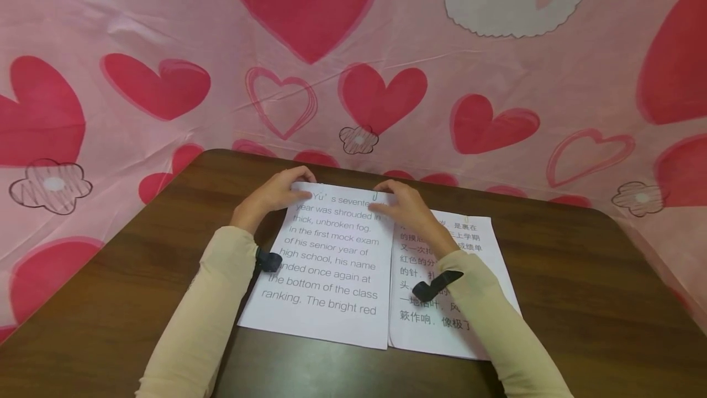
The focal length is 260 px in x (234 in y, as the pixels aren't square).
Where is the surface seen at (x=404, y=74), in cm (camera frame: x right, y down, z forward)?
(8.7, -23.8, 44.5)

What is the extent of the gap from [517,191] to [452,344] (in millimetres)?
444

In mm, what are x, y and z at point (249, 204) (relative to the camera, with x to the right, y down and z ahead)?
(-163, 11, 396)

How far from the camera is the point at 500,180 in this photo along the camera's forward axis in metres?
0.603

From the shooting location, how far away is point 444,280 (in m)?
0.365

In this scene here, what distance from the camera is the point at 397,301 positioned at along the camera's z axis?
0.407 m

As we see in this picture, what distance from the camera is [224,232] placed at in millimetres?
352

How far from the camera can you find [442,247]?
39.2cm

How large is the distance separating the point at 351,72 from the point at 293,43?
0.109 meters

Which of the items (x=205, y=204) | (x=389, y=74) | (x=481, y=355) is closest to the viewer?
(x=481, y=355)

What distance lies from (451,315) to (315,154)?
1.501 ft

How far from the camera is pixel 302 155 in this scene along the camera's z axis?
2.043ft

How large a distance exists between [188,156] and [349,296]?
49.2cm

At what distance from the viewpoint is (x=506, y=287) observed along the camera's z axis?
0.436 metres

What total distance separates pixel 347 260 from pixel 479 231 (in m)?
0.285

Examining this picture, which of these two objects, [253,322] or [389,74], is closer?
[253,322]

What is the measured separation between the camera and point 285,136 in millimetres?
583

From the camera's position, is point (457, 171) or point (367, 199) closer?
point (367, 199)

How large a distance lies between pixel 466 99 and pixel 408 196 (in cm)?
22.9

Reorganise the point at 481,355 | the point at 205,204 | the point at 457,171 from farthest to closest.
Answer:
the point at 457,171
the point at 205,204
the point at 481,355

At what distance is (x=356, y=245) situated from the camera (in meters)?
0.472

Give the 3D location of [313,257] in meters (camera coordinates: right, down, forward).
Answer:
(-0.072, 0.116, 0.447)

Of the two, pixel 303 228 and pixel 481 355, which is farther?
pixel 303 228
